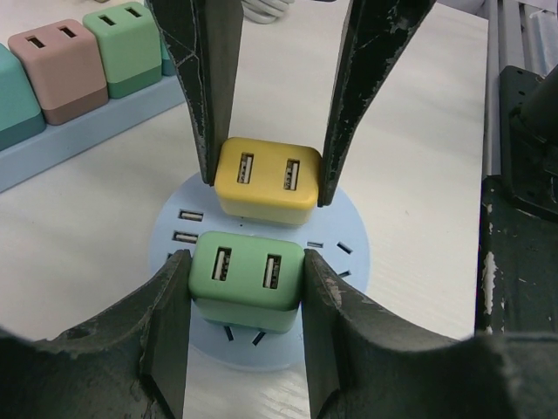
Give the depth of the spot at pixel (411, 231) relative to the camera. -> around 258 millimetres
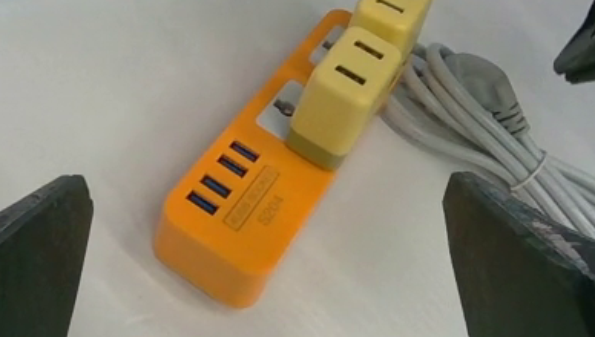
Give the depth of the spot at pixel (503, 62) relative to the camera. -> around 433 millimetres
